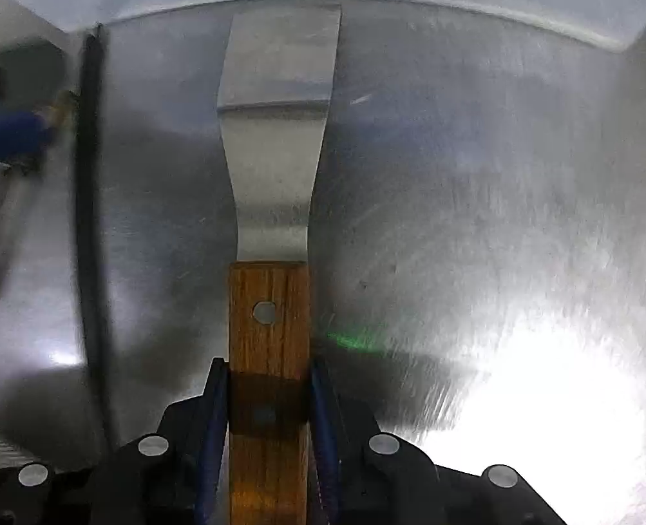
Depth ordering question: the metal spatula at pixel x=278, y=106 in front of pixel x=111, y=80 relative to the camera? Reply YES or NO.
YES

Could you tell me how far apart the wooden handle at pixel x=268, y=312 and the metal spatula at pixel x=278, y=106 really are?
91 mm

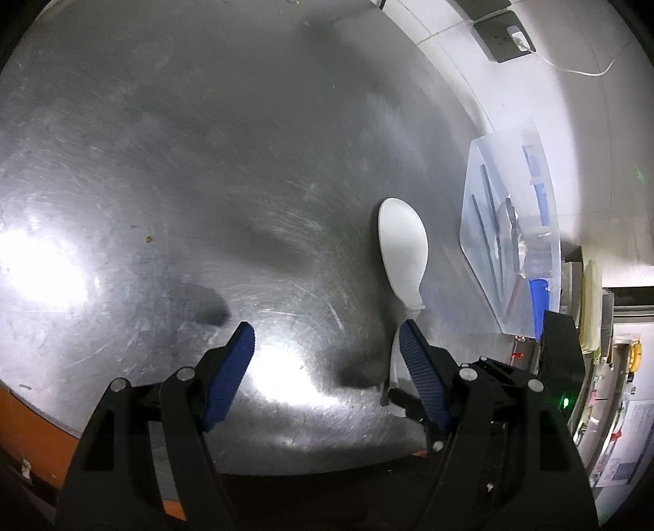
Depth ordering question: the white rice paddle at pixel x=403, y=241 in front of the steel table at pixel x=184, y=184 relative to the camera? Reply YES or NO.
NO

Could you tell me how far apart the white rice paddle at pixel x=403, y=241 and pixel x=534, y=288 really are?
208 mm

